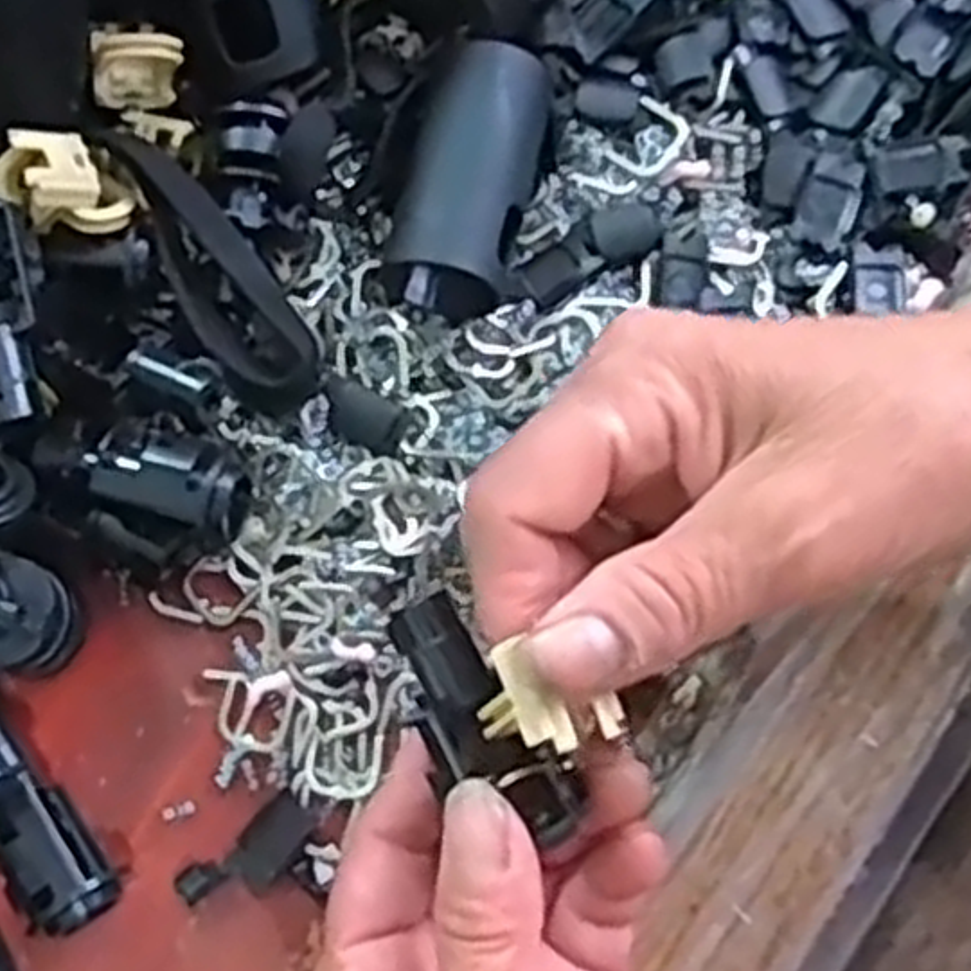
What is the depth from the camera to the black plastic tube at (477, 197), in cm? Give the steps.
Edges: (512, 43), (427, 312)
Real span parallel to the image plane: about 7.0 cm
Span in the image = sqrt((512 - 427)^2 + (312 - 43)^2) = 282 px
Focal length: about 1320 px
Distance = focal length * real span / span in the image = 1320 * 7.0 / 282 = 32.8 cm
